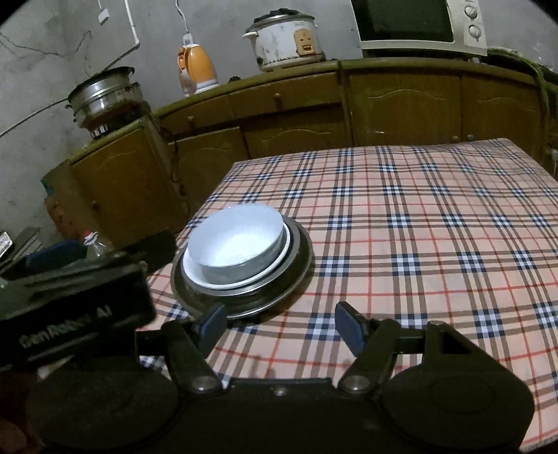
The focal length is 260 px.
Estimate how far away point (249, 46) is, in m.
1.02
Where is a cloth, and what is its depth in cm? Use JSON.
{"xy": [448, 234], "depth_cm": 33.7}
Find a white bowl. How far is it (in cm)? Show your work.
Location: (237, 241)
Edge pixels: (195, 263), (283, 221)
Size in the image = sqrt((283 - 195)^2 + (263 - 221)^2) = 98 px
Actual size: about 11.9 cm
Distance = focal length * actual size / size in the image = 260 * 11.9 / 98 = 31.6 cm
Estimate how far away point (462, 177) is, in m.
0.44
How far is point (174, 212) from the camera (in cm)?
113.5
